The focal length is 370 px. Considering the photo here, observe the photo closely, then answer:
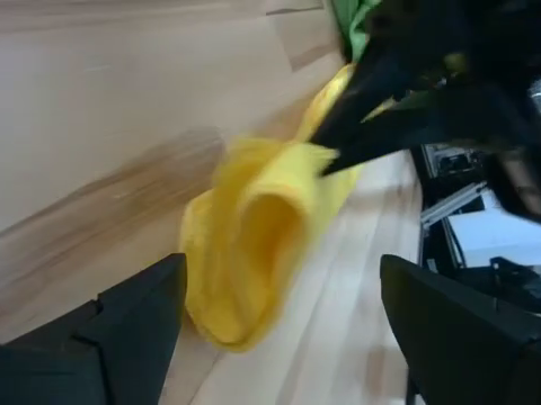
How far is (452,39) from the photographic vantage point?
0.136 m

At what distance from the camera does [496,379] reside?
64 millimetres

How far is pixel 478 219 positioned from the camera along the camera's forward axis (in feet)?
11.156

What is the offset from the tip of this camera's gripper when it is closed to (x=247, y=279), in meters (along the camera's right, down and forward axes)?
(-0.012, 0.007, 0.019)

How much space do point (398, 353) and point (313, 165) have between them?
29.9 cm

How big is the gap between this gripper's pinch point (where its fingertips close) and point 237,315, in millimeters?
33

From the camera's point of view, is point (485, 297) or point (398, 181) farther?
point (398, 181)

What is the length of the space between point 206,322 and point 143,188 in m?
0.053

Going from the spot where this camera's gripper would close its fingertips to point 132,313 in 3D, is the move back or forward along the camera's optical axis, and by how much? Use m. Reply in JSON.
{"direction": "back", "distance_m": 0.042}

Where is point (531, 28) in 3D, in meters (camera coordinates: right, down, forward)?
(0.093, -0.062, 0.135)

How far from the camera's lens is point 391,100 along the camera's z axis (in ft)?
0.482

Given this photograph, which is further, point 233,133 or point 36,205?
point 233,133

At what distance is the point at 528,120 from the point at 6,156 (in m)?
0.171

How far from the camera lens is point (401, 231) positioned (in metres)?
0.485

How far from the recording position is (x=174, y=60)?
0.155m

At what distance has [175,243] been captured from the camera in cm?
13.6

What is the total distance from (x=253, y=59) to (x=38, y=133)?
0.483 feet

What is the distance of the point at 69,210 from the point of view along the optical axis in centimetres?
10.2

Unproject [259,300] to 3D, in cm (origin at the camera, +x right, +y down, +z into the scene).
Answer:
(-0.4, 3.5, 13.0)

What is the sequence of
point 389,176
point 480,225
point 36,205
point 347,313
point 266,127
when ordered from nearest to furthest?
point 36,205 → point 266,127 → point 347,313 → point 389,176 → point 480,225

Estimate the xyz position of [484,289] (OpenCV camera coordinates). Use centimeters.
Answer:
(43.5, 17.9, 76.3)

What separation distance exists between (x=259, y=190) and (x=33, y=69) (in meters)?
0.075

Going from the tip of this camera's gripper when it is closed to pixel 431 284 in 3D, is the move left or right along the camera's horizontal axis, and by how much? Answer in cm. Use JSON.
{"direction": "right", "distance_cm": 3.3}

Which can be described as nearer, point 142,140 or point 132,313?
point 132,313

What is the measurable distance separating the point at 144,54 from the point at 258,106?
0.083m

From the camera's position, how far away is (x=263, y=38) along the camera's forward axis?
23.7cm

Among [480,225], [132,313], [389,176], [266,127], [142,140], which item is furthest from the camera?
[480,225]
